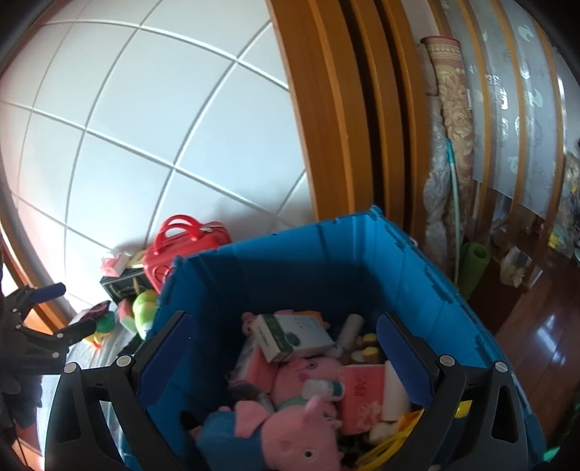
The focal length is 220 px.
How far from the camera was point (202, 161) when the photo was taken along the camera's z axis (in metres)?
0.688

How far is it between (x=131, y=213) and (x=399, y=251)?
86.9cm

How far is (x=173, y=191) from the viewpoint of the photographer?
28.00 inches

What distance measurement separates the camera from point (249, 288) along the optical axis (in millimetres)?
465

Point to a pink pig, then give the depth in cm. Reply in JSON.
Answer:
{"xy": [290, 431], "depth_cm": 18.9}

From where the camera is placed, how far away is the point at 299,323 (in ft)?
1.279

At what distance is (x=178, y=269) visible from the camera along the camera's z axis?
0.381 m

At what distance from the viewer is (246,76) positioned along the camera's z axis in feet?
1.872

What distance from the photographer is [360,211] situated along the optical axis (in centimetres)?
74.5

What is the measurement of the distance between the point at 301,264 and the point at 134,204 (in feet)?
2.213

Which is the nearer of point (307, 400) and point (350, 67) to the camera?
point (307, 400)

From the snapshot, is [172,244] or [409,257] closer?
[409,257]

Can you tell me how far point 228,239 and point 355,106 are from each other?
570 mm

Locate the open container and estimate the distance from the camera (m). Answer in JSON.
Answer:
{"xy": [417, 261], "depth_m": 0.270}

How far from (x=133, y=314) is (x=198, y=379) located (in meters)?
0.532

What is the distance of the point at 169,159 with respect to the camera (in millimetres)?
652

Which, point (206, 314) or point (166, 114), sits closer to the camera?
point (206, 314)

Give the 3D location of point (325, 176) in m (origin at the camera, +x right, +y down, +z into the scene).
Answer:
(0.130, -0.231, 0.700)

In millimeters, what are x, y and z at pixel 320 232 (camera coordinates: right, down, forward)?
(67, -29, 422)

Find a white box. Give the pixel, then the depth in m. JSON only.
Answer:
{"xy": [294, 335], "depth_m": 0.355}
